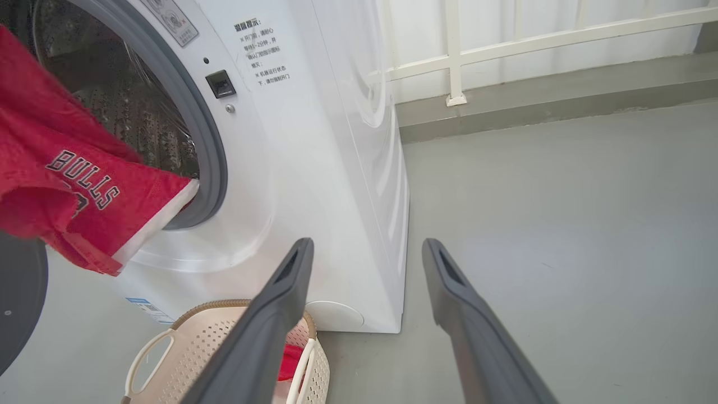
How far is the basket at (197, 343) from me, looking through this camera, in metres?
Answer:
Approximately 0.534 metres
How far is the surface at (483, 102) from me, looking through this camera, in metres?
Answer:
Approximately 1.081 metres
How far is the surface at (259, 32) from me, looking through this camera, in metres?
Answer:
Approximately 0.218 metres
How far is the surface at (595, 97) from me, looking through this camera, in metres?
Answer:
Approximately 0.904 metres
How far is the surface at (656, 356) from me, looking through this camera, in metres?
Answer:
Approximately 0.400 metres
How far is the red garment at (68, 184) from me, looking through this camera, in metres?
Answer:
Approximately 0.253 metres
